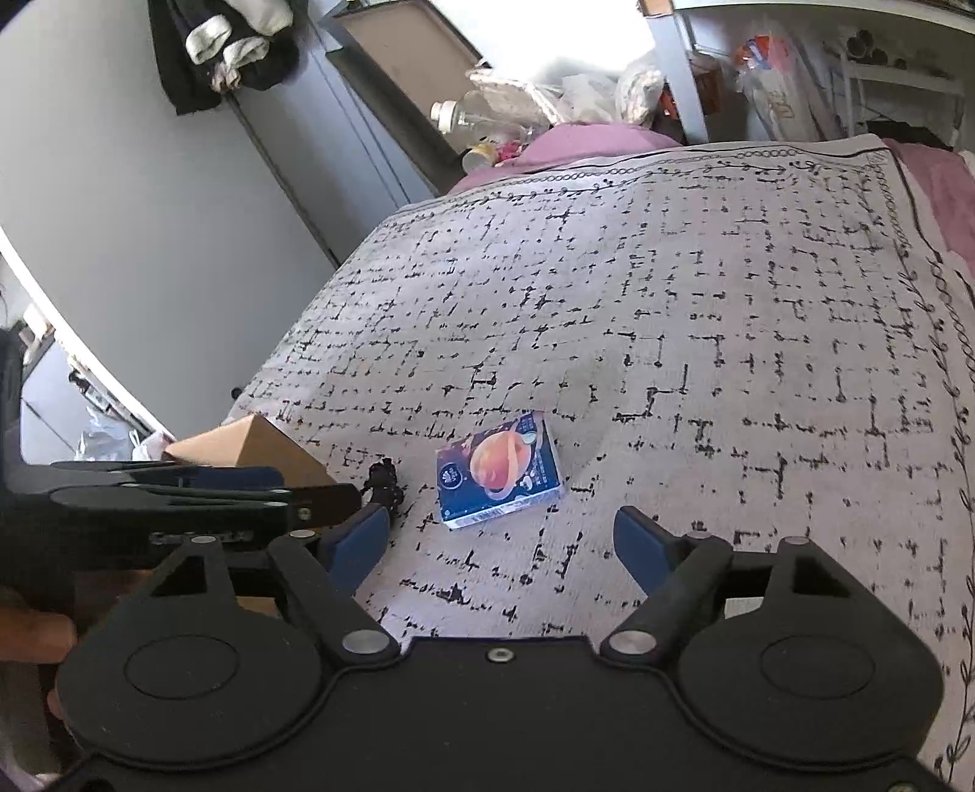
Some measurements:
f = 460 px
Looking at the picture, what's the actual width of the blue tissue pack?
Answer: Approx. 7.3 cm.
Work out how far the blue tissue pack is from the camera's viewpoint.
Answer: Approx. 25.4 cm.
